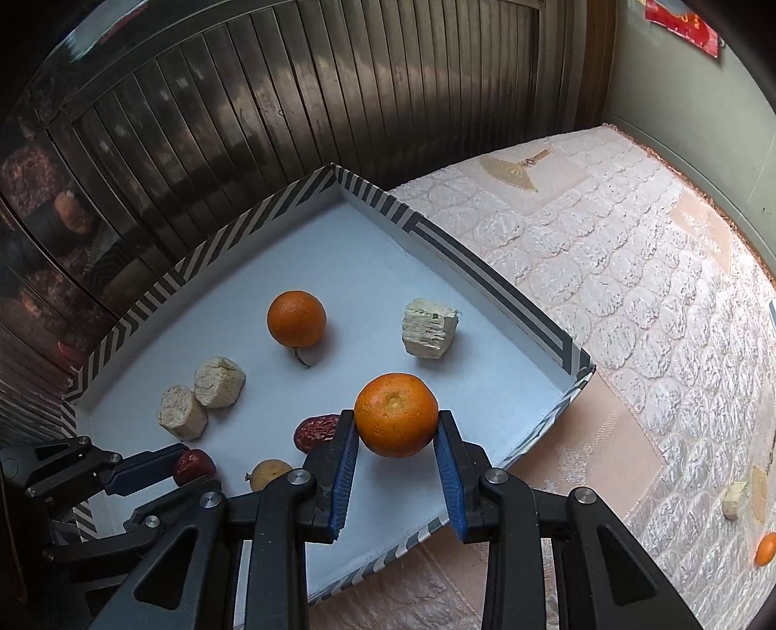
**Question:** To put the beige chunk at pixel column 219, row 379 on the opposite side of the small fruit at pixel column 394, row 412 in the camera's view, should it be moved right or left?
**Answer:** right

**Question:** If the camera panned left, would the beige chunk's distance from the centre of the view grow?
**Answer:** no

